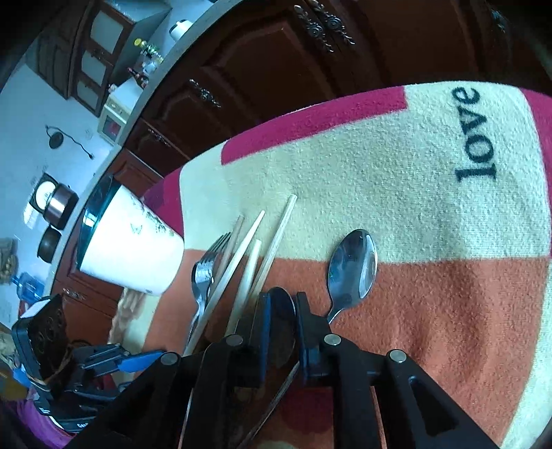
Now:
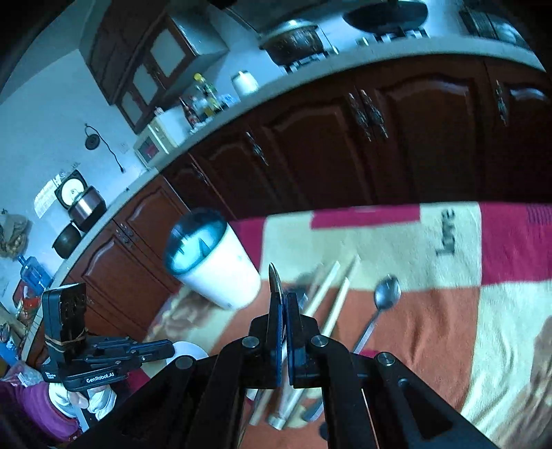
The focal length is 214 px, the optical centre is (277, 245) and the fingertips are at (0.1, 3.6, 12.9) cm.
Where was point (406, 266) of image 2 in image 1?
[390, 204]
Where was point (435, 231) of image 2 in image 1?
[447, 126]
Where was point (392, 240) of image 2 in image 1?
[356, 154]
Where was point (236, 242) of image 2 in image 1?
[132, 209]
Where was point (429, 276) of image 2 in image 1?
[444, 229]
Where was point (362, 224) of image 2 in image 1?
[298, 135]
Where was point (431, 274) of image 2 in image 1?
[449, 224]
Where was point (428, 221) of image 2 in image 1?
[426, 107]
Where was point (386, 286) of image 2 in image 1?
[350, 252]
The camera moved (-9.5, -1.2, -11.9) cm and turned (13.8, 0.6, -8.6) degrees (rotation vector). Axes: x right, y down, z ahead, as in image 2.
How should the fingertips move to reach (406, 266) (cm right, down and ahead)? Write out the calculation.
In image 1: (390, 204)
Lens distortion: too large to triangulate
Estimated depth ≈ 22.4 cm
Right of the camera ≈ 15.6 cm
Down from the camera ≈ 2.5 cm
From the fingertips = (right, down, depth) - fingertips = (15.6, 2.5, 22.4) - (0.1, 3.6, 12.9) = (15.5, -1.1, 9.5) cm
If I closed now, would that point be between the fingertips? no
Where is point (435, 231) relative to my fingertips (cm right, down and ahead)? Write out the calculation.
In image 1: (447, 126)
Lens distortion: too large to triangulate
Estimated depth ≈ 20.3 cm
Right of the camera ≈ 18.9 cm
Down from the camera ≈ -1.7 cm
From the fingertips = (right, down, depth) - fingertips = (18.9, -1.7, 20.3) - (0.1, 3.6, 12.9) = (18.8, -5.3, 7.4) cm
If I closed now, would that point be between the fingertips? no
